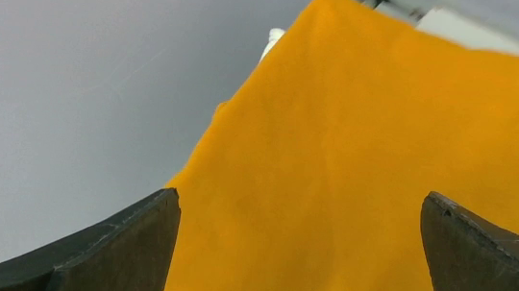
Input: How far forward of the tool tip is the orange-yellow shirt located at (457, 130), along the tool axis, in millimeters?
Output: Approx. 84 mm.
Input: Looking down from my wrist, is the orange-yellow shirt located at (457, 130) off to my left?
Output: no
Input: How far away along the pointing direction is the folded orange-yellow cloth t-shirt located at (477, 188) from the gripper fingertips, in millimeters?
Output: 49 mm more.
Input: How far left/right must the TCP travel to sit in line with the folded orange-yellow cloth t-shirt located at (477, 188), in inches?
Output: 3.9 in right, roughly.
